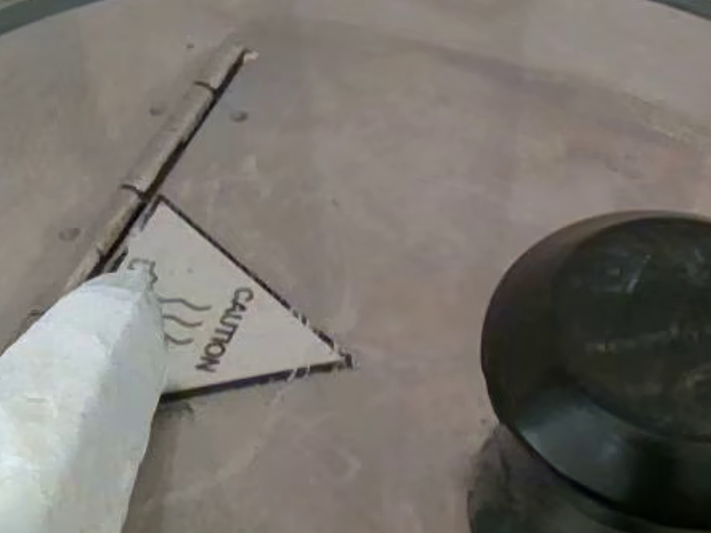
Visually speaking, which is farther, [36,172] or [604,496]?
[36,172]

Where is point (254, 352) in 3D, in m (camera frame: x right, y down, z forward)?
(-0.014, 0.012, 0.150)

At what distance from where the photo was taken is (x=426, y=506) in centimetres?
13.2

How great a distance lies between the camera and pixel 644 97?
0.187 meters

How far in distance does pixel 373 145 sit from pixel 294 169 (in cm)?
1.4

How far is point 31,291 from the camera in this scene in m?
0.160

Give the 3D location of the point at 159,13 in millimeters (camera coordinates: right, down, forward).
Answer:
(-36, -46, 203)

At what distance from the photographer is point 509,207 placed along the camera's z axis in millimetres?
169

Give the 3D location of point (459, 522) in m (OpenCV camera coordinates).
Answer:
(0.013, 0.032, 0.130)

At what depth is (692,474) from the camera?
4.21 inches

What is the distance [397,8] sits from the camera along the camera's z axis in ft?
0.663

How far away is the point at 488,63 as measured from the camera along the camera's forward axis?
192 millimetres

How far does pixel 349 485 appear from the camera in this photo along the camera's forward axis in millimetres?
134

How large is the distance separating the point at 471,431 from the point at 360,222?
42mm

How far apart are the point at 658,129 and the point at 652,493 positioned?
0.296ft

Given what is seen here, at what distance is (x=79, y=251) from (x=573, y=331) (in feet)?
0.267

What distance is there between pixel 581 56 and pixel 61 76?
0.305 feet

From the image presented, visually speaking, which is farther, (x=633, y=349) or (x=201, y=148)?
(x=201, y=148)

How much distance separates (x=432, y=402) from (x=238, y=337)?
0.030 metres

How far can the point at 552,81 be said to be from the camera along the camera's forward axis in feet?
0.621

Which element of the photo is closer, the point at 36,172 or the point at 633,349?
the point at 633,349
